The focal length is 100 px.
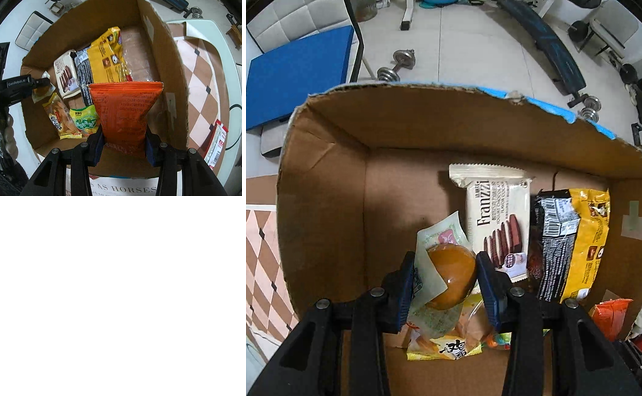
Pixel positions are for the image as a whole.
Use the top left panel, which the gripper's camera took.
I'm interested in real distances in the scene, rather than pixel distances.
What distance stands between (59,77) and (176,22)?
0.990 ft

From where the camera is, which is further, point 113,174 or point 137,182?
point 137,182

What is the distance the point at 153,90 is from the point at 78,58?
16.1 cm

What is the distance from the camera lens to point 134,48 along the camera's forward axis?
0.595 feet

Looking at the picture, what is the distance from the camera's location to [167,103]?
14.3 cm

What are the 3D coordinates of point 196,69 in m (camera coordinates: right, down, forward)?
(0.150, -0.059, 0.154)

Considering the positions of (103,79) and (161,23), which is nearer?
(161,23)

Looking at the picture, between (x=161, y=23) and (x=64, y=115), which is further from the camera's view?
(x=64, y=115)

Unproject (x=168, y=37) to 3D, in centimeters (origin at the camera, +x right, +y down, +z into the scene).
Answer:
(4.2, -5.5, 7.1)

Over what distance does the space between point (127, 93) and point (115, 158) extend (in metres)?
0.10

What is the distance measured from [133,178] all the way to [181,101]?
0.10m

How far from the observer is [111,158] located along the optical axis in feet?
0.42

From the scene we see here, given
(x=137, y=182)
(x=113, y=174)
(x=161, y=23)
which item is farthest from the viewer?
(x=137, y=182)

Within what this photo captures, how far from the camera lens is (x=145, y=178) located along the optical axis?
0.08m

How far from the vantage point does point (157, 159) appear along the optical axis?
0.204 ft

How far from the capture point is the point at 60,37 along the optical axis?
15.8 cm

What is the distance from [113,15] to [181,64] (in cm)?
15.8

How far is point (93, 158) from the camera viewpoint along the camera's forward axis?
2.56 inches

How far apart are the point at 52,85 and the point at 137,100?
19.7 cm

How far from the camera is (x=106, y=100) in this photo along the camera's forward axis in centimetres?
9.2

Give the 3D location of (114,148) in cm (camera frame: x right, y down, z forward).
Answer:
(-0.8, 5.6, 10.1)

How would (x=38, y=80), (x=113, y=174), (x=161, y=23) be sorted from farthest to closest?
(x=38, y=80) → (x=113, y=174) → (x=161, y=23)

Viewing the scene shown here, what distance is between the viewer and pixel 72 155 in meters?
0.06
